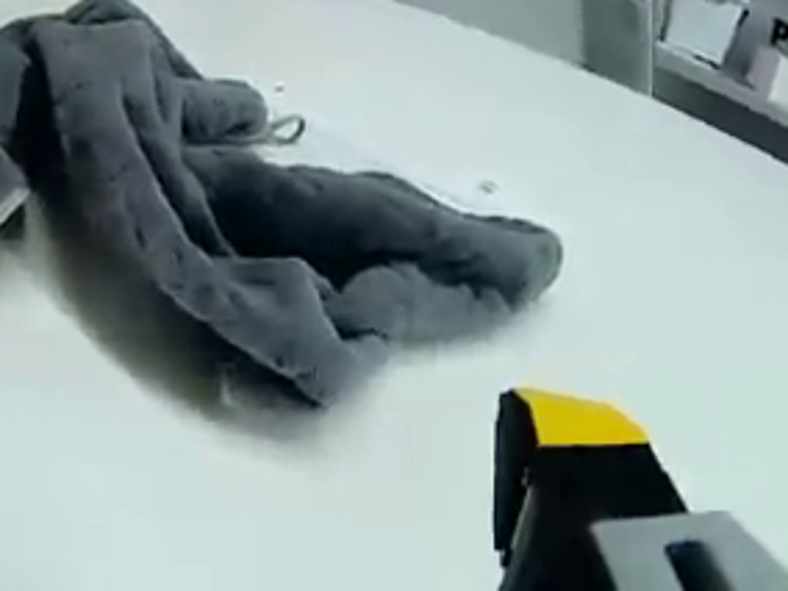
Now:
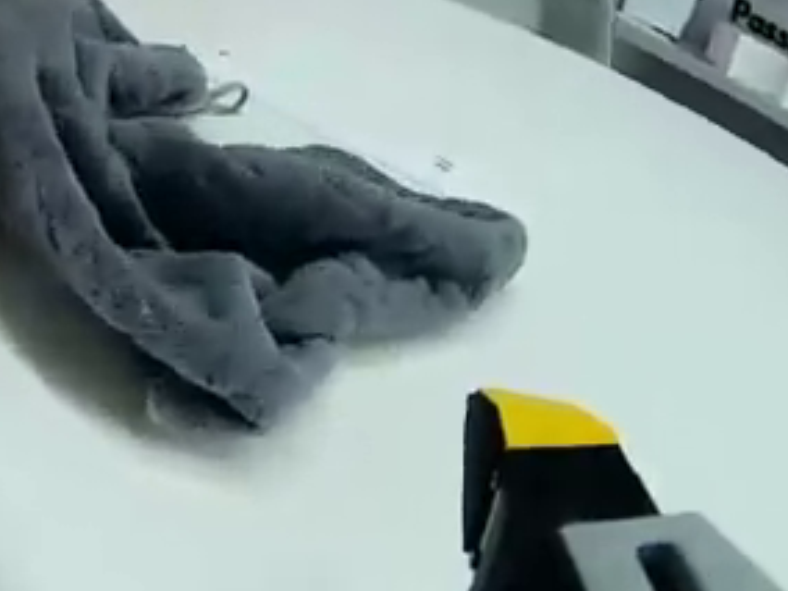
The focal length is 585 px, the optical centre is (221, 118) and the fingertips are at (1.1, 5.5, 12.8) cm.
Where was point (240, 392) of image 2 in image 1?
[305, 373]
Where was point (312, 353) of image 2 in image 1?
[367, 347]
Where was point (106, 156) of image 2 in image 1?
[183, 176]
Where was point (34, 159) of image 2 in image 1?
[124, 172]
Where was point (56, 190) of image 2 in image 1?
[144, 197]
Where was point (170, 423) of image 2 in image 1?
[241, 405]
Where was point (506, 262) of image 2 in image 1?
[543, 271]
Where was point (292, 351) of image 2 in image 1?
[351, 342]
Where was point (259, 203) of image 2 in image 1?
[319, 218]
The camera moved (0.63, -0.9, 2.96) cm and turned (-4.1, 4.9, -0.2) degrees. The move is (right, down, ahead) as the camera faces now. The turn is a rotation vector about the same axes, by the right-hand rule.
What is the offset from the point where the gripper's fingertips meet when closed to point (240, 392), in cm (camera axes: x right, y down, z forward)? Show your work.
In image 1: (305, 373)
Lens distortion: significant, but it mostly cancels in the depth
With the camera's turn undone = (305, 373) rotated by (4.1, -4.9, 0.2) degrees = (252, 323)
Shift in y = 323 - 392 = -69 px
Pixels from centre = 323 - 118 = 205 px
Depth = (focal length × move down - pixels from centre × move ahead) / shift = (585 × (-0.9) - 205 × 2.96) / (-69) = (-526.5 - 606.8) / (-69) = -1133.3 / (-69) = 16.4 cm
Right of the camera ≈ 0.6 cm
Down from the camera ≈ 8.3 cm
From the fingertips = (right, down, depth) - fingertips = (0.6, 8.3, 16.4) - (1.1, 5.5, 12.8) = (-0.5, 2.8, 3.6) cm
Would closing now pinch that exact spot? no
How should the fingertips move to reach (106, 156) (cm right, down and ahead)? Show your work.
In image 1: (183, 176)
Lens distortion: too large to triangulate
Estimated depth ≈ 23.3 cm
Right of the camera = (x - centre x) × depth / focal length = (106 - 221) × 23.3 / 585 = -4.6 cm
Down from the camera = (y - centre y) × depth / focal length = (156 - 118) × 23.3 / 585 = 1.5 cm
From the fingertips = (right, down, depth) - fingertips = (-4.6, 1.5, 23.3) - (1.1, 5.5, 12.8) = (-5.7, -4.0, 10.5) cm
Would closing now pinch that exact spot? no
